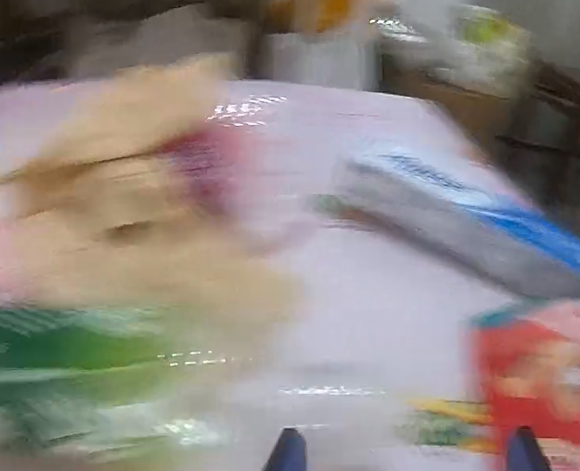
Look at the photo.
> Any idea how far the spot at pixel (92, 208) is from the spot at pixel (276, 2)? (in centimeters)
181.5 cm
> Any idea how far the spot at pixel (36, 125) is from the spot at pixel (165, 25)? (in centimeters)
92.0 cm
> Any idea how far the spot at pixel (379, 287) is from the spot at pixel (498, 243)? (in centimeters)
8.9 cm
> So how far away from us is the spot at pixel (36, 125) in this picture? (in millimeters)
491 mm
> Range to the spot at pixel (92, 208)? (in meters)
0.263 m
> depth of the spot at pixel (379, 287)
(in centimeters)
30.1 cm
